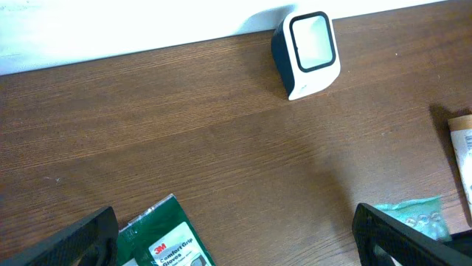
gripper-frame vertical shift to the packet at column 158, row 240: down by 21.3 cm
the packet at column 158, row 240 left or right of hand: left
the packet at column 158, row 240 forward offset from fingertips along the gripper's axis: 16.5 cm
